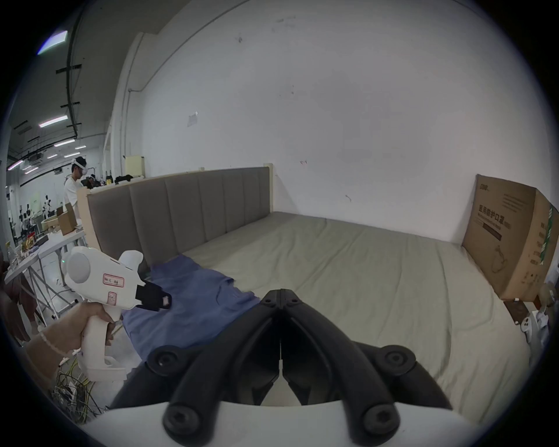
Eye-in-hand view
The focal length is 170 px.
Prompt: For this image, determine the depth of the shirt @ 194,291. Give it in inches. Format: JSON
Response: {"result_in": 17.6}

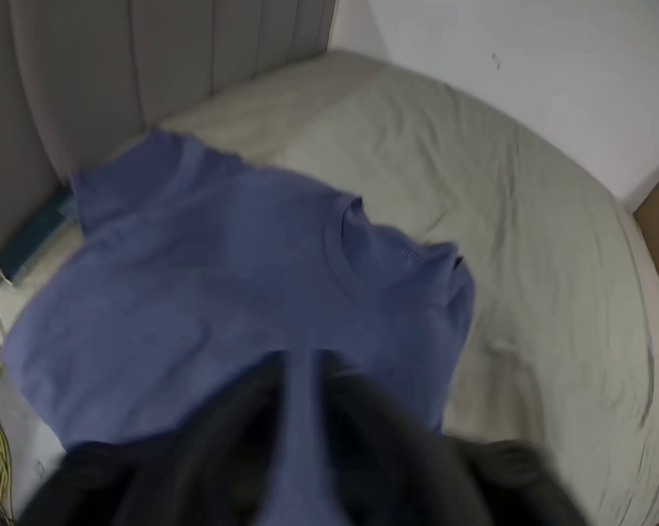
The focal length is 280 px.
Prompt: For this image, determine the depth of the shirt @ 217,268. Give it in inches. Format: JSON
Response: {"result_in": 8.8}

